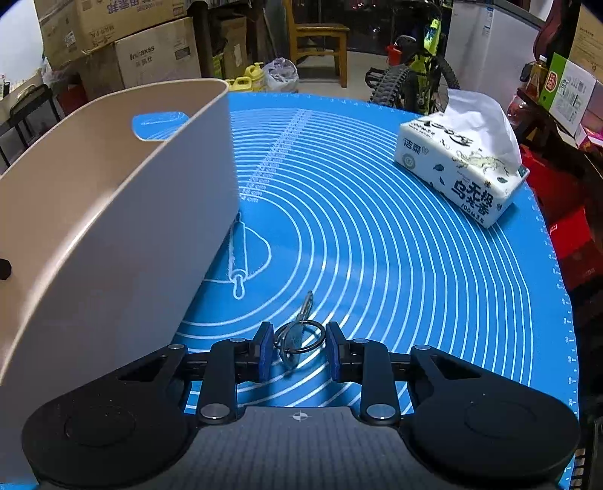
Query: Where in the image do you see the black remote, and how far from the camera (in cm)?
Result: I can't spot any black remote.
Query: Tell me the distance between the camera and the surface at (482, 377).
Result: 6.3cm.
